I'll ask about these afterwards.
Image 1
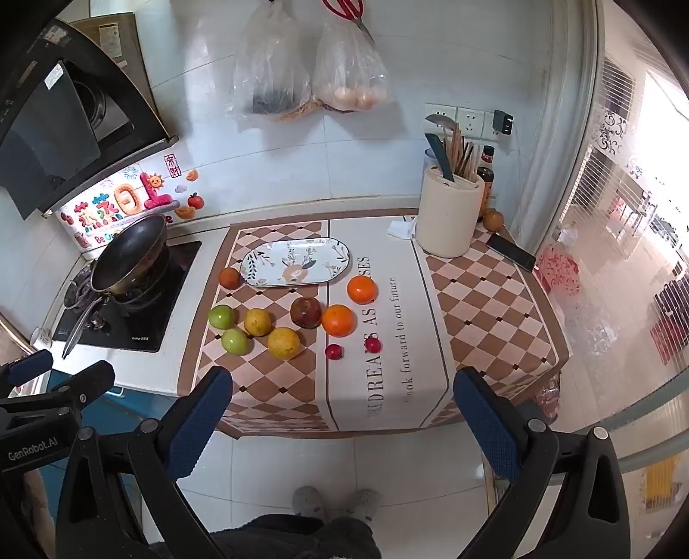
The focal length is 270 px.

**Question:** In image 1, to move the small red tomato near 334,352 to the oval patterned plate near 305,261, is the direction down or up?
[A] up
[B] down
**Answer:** [A] up

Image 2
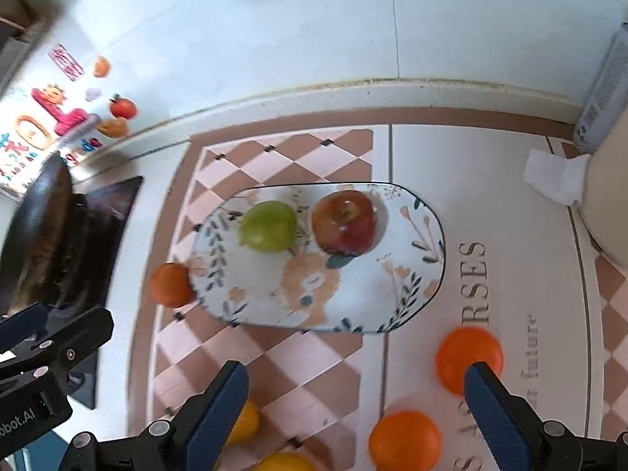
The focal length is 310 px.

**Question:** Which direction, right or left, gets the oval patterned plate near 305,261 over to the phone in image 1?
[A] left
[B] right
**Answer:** [B] right

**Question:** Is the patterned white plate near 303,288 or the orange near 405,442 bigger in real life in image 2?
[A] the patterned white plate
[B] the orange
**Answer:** [A] the patterned white plate

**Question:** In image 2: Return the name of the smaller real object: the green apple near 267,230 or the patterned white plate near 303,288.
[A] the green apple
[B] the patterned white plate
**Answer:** [A] the green apple

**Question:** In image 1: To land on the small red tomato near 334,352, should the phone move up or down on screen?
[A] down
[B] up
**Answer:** [A] down

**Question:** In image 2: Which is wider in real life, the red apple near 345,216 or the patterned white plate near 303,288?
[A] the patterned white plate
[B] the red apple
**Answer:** [A] the patterned white plate

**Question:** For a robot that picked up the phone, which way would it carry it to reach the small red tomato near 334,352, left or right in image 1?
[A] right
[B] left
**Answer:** [B] left

